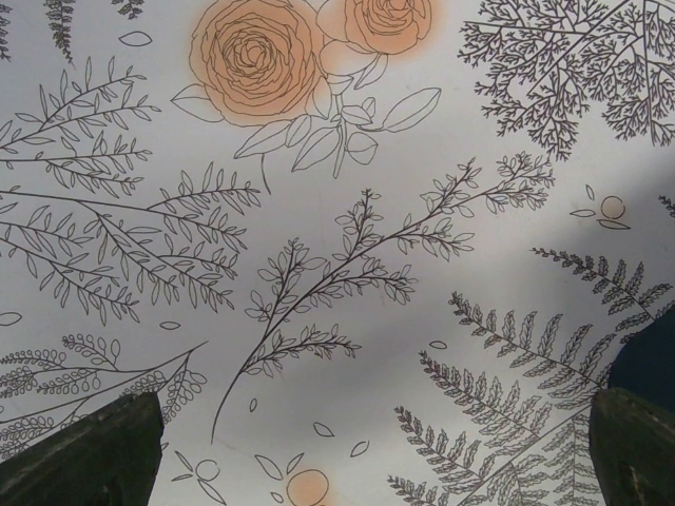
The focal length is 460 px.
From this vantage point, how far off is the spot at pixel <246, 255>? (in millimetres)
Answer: 137 mm
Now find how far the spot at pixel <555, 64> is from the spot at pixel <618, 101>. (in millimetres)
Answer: 23 mm
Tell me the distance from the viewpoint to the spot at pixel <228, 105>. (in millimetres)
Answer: 137 mm
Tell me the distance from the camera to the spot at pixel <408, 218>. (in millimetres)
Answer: 135 mm
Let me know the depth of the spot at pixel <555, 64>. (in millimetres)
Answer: 134 mm
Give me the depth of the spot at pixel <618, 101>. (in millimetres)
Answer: 133 mm
